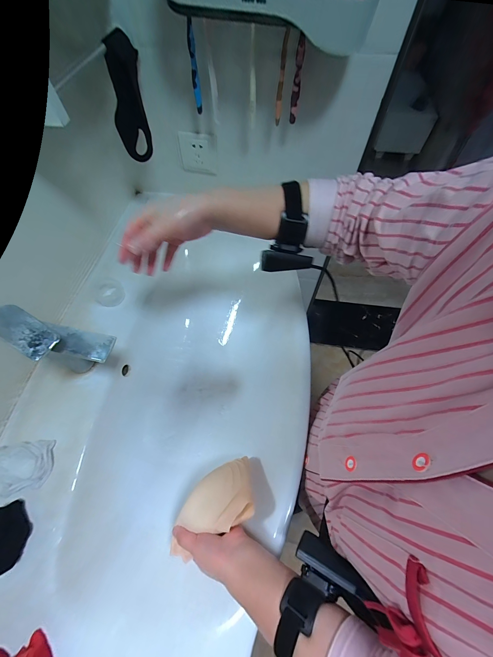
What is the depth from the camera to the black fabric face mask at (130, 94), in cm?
48.6
